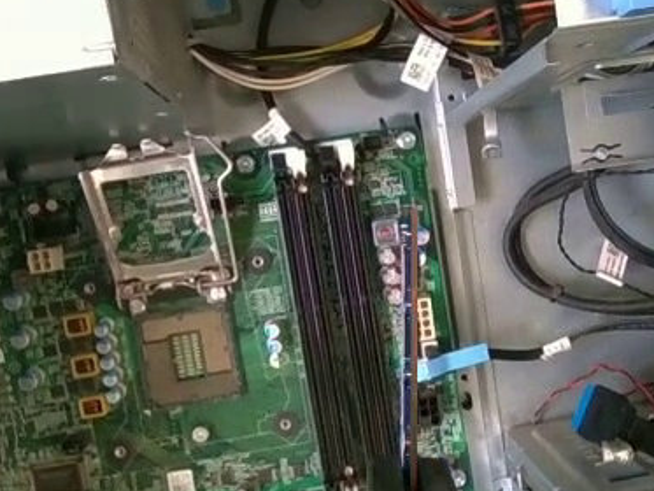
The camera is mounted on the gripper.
Operator: For this image, determine the depth of the processor socket.
Robot: The depth is 0.307m.
Operator: The processor socket — how wide is it in reality?
Robot: Just about 0.039m.
